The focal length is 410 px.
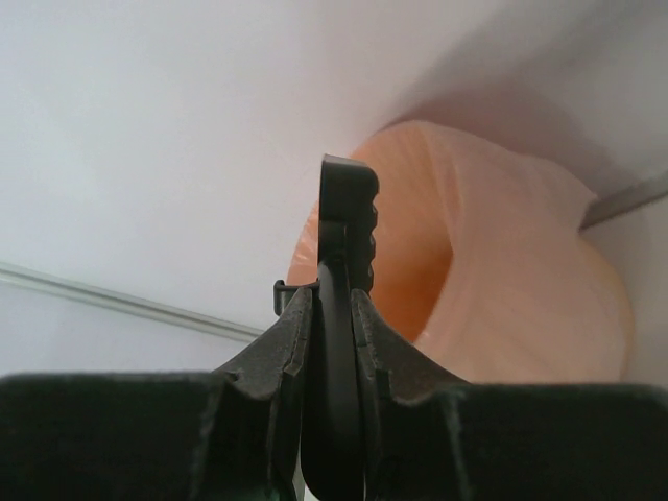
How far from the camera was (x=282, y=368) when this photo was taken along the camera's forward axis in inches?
3.22

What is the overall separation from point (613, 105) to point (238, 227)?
1.385 feet

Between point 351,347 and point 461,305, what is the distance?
137 millimetres

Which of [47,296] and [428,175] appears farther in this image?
[47,296]

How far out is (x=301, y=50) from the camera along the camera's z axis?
30.8cm

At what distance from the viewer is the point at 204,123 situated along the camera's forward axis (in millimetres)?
383

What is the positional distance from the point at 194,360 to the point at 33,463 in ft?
2.98

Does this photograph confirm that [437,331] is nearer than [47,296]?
Yes

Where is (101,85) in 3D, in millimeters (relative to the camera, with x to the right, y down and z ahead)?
(-205, -144, 352)

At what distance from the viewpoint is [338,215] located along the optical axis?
179mm

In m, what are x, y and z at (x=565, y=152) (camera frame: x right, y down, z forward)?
(0.211, -0.090, 0.375)

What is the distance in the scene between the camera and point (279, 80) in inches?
13.16

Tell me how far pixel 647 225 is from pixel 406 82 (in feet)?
0.89

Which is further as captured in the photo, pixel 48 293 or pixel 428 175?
pixel 48 293

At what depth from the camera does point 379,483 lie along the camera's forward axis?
68mm

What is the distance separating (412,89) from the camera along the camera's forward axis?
33.0 cm

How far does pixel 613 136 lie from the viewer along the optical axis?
0.35m

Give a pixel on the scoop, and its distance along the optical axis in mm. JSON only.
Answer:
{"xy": [344, 230], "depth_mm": 177}
